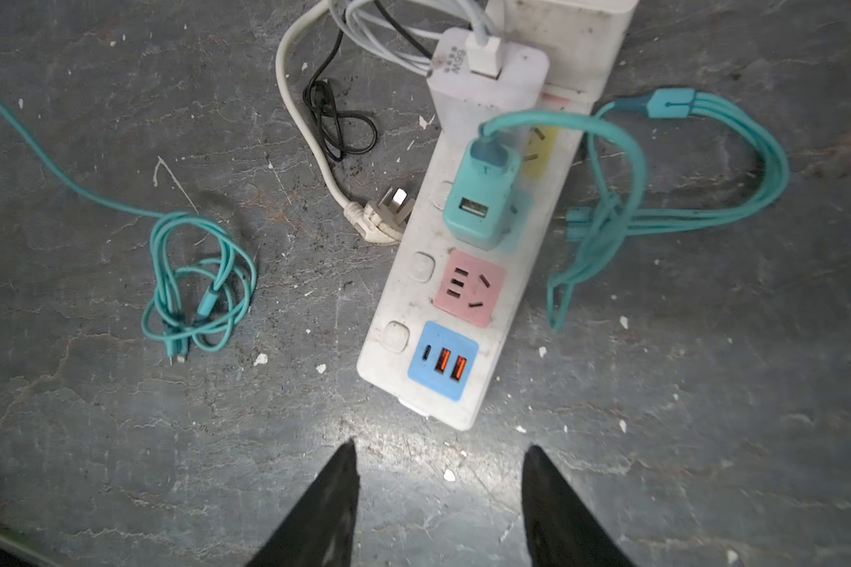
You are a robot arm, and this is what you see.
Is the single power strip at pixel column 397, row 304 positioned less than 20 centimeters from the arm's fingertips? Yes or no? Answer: Yes
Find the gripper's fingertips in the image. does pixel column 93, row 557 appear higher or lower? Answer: Lower
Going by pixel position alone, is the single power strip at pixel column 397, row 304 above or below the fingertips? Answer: Above
